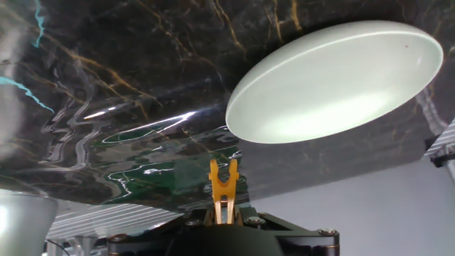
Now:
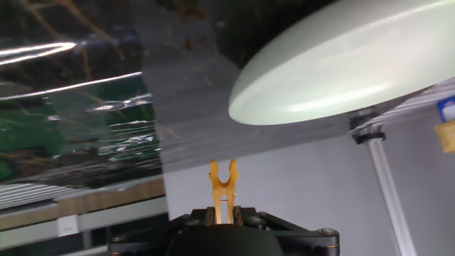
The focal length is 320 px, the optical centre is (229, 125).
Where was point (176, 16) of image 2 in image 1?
[178, 80]
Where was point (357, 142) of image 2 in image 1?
[437, 165]
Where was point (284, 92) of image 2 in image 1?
[284, 117]
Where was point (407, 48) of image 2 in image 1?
[373, 73]
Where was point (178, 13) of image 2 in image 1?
[179, 78]
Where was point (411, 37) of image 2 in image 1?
[366, 65]
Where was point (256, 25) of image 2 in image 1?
[230, 77]
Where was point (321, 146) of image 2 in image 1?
[407, 174]
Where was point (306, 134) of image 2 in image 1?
[369, 158]
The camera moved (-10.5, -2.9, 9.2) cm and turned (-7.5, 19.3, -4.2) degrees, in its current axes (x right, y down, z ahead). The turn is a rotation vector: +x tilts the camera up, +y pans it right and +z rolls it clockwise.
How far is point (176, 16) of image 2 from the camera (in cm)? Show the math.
Match in image 1: (178, 80)
Lens distortion: small
With the camera's turn undone = (178, 80) rotated by (7.5, -19.3, 4.2) degrees = (58, 19)
Parallax in x = 58 − 176 = -118 px
Pixels from centre = 58 − 229 = -171 px
Depth = (focal length × move right − pixels from centre × move ahead) ÷ parallax = (320 × (-10.5) − (-171) × 9.2) ÷ (-118) = (-3360 − (-1573.2)) ÷ (-118) = -1786.8 ÷ (-118) = 15.1 cm
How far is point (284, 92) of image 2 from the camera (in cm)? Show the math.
Match in image 1: (284, 117)
Lens distortion: small
With the camera's turn undone = (284, 117) rotated by (7.5, -19.3, 4.2) degrees = (177, 74)
Parallax in x = 177 − 284 = -107 px
Pixels from centre = 177 − 229 = -52 px
Depth = (focal length × move right − pixels from centre × move ahead) ÷ parallax = (320 × (-10.5) − (-52) × 9.2) ÷ (-107) = (-3360 − (-478.4)) ÷ (-107) = -2881.6 ÷ (-107) = 26.9 cm
